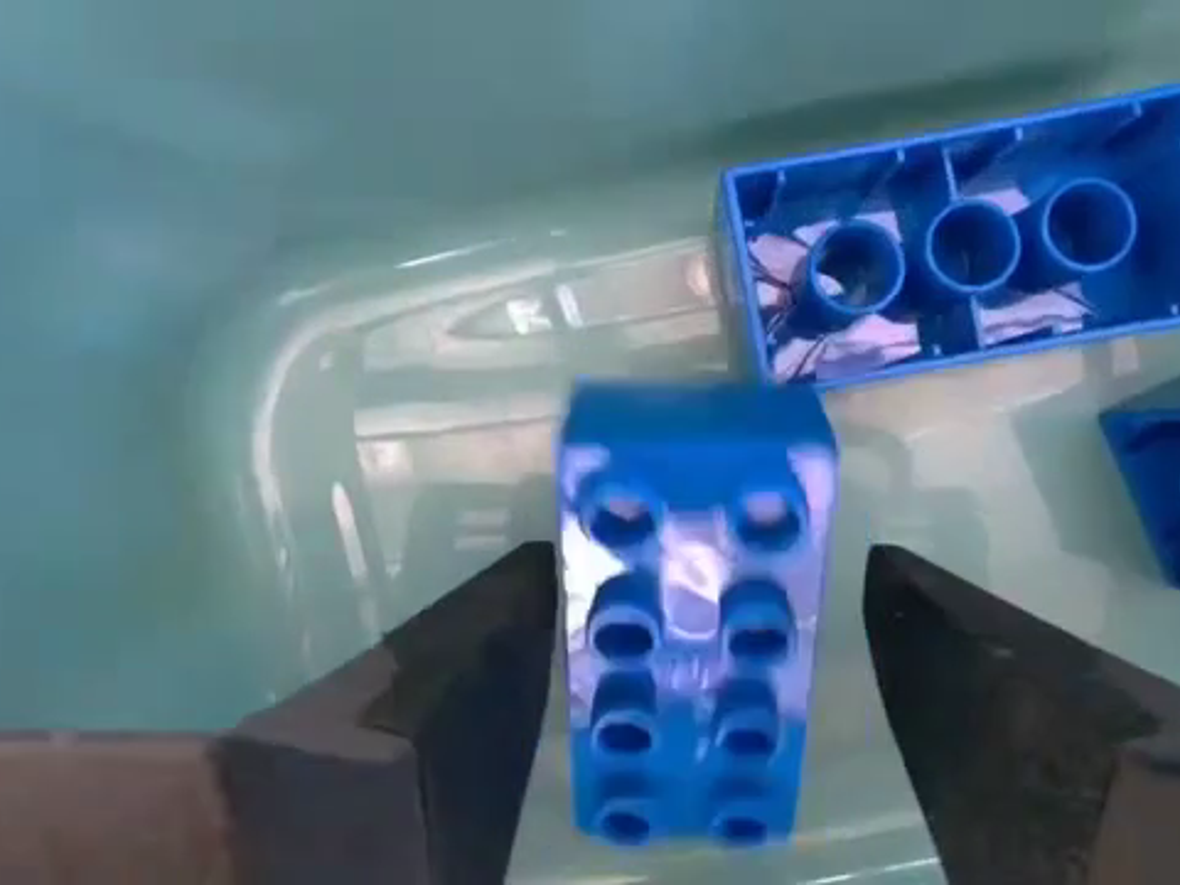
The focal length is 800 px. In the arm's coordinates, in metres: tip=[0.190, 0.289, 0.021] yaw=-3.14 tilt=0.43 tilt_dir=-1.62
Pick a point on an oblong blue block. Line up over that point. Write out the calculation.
Oblong blue block: at (692, 716)
Going straight down, the gripper lands at: (710, 590)
Offset right in the picture ≈ -0.004 m
Offset up in the picture ≈ -0.013 m
Picture right, in the arm's axes = (cos(yaw), sin(yaw)) = (cos(-3.14), sin(-3.14)) = (-1.000, -0.002)
Picture up, in the arm's axes = (-sin(yaw), cos(yaw)) = (0.002, -1.000)
Move = offset right × picture right + offset up × picture up = -0.004 × (-1.000, -0.002) + (-0.013) × (0.002, -1.000) = (0.004, 0.013) m
Goal = tip + move = (0.190, 0.289) + (0.004, 0.013) = (0.194, 0.302) m
Length of the move = √(0.004² + 0.013²) = 0.014 m
Lined up before the move (within 0.02 m)? 0.014 < 0.02, so yes
